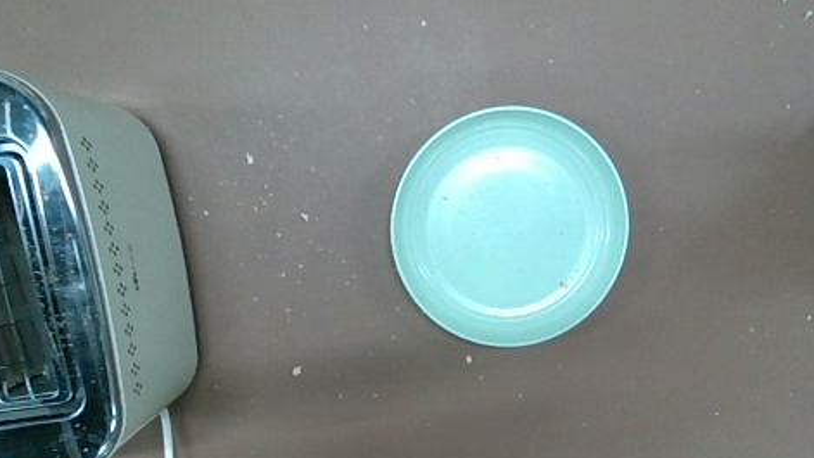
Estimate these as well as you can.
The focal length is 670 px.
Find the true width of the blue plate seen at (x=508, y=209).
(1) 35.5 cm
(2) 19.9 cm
2
